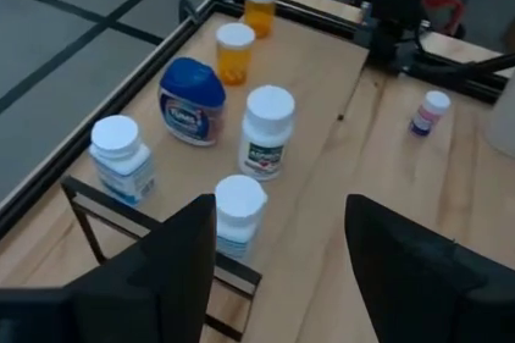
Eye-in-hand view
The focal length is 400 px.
How much farther forward along the gripper's axis is the white bottle located at column 120, row 153 than the fingertips? Give it in millimeters.

212 millimetres

The white bottle located at column 120, row 153 sits on which side of the fingers, left or right?

left

